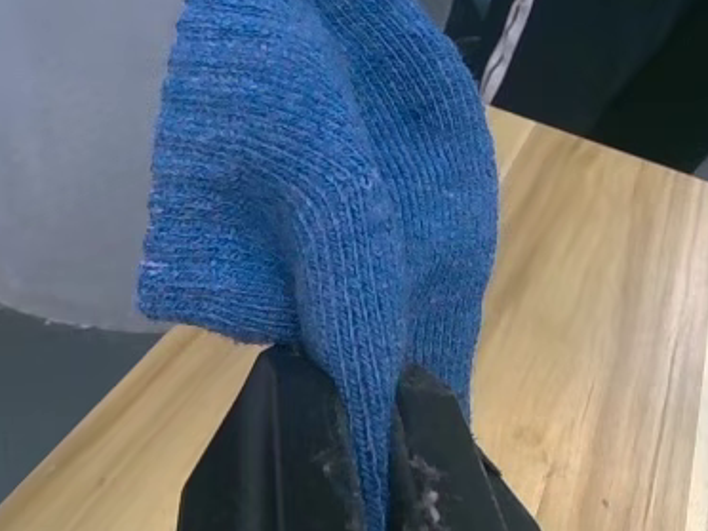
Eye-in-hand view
Which one's nearer, the spot at (589, 404) or the spot at (318, 417)?
the spot at (318, 417)
How far are the spot at (427, 305) and the spot at (667, 191) from each other?
roughly 0.440 metres
Guess how far the spot at (667, 191) is from the lens.
roughly 0.502 metres
What's the depth to the spot at (198, 107)?
roughly 0.089 metres
Is the spot at (427, 305) nearer the camera than the spot at (651, 360), or is it the reverse?
the spot at (427, 305)
Checking: how far is the spot at (198, 107) from the spot at (589, 404)?
roughly 0.297 metres
I need the actual distance from the spot at (651, 360) to the spot at (589, 432), not the on-screen one.
roughly 0.064 metres
depth of the spot at (589, 432)
roughly 0.332 metres
